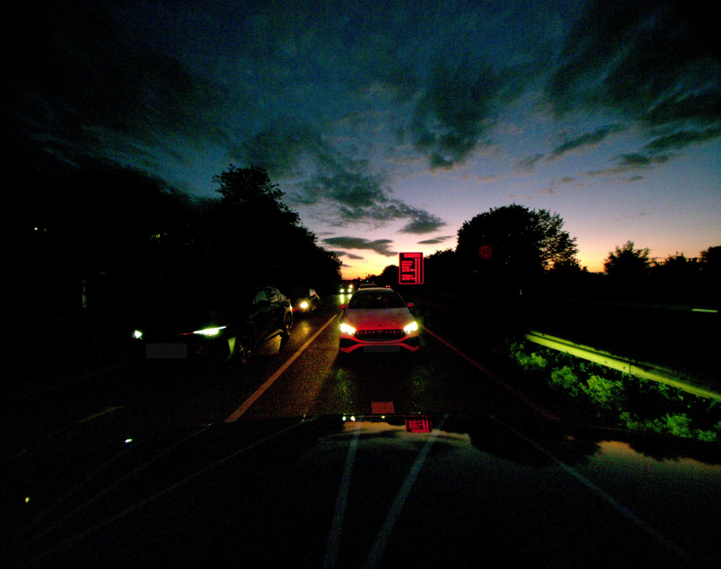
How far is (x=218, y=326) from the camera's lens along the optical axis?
15.4 ft

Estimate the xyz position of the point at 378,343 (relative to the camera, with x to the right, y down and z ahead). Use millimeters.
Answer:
(320, 1074, 4817)

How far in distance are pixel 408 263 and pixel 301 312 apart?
53.2ft

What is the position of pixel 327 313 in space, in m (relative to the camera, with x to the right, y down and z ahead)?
(-2.09, 1.58, 15.36)

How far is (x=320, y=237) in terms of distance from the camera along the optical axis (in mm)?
61819

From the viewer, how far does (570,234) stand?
97.7 feet

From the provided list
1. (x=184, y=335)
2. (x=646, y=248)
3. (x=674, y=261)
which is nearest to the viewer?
(x=184, y=335)

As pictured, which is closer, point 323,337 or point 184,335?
point 184,335

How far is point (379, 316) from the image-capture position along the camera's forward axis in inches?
234

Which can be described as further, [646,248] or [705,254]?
[705,254]

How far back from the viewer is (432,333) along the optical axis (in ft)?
27.3

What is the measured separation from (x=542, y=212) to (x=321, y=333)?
32.2 metres

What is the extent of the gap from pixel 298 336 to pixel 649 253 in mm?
38612

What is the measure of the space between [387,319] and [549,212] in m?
33.5

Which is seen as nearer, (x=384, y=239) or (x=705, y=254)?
(x=384, y=239)

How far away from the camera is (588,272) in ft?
195

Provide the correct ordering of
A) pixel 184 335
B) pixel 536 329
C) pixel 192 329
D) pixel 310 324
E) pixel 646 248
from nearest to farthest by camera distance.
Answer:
pixel 184 335 → pixel 192 329 → pixel 536 329 → pixel 310 324 → pixel 646 248

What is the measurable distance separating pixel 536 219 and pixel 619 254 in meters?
10.8

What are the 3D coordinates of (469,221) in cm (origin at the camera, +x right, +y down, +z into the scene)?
(1603, -974, 3755)

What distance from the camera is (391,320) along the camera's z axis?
222 inches

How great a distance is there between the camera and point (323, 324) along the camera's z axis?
11087 millimetres

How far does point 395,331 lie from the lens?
200 inches

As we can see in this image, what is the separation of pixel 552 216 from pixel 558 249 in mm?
4868
